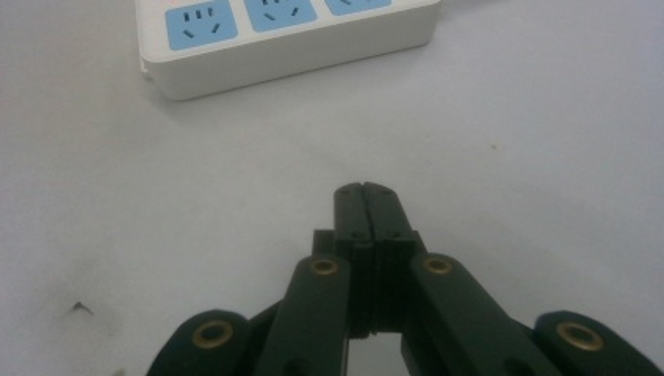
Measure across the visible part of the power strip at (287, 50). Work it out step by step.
Real span ≈ 13.7 cm
Endpoints: (140, 50), (393, 50)
Span in the image = 393 − 140 = 253 px
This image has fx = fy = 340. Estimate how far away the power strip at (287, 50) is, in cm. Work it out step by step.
Depth = focal length × real span / span in the image = 340 × 13.7 / 253 = 18.4 cm
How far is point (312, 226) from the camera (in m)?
0.153
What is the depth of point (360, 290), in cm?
8.1
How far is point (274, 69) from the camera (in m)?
0.188
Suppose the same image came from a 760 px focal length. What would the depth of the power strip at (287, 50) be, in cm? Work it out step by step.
Depth = focal length × real span / span in the image = 760 × 13.7 / 253 = 41.2 cm
